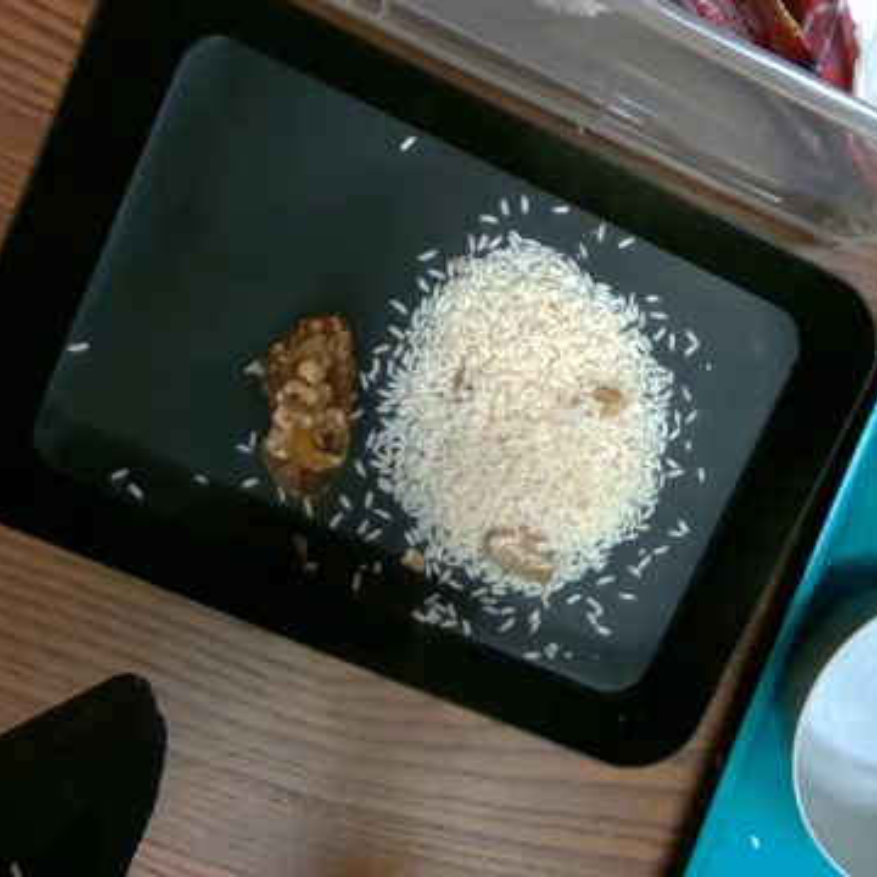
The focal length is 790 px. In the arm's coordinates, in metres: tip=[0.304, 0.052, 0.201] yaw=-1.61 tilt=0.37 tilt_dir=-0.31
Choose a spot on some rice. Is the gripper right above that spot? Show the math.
Rice: pixel (500, 449)
Where the gripper would land: (486, 477)
Offset right in the image ≈ 0.006 m
Offset up in the image ≈ 0.010 m
Image right, in the arm's axes = (cos(yaw), sin(yaw)) = (cos(-1.61), sin(-1.61)) = (-0.039, -0.999)
Image up, in the arm's axes = (-sin(yaw), cos(yaw)) = (0.999, -0.039)
Move = offset right × image right + offset up × image up = 0.006 × (-0.039, -0.999) + 0.010 × (0.999, -0.039) = (0.010, -0.006) m
New position = tip + move = (0.304, 0.052) + (0.010, -0.006) = (0.314, 0.046) m
Length of the move = √(0.010² + (-0.006)²) = 0.012 m
Lined up (within 0.02 m)? 0.012 < 0.02, so yes
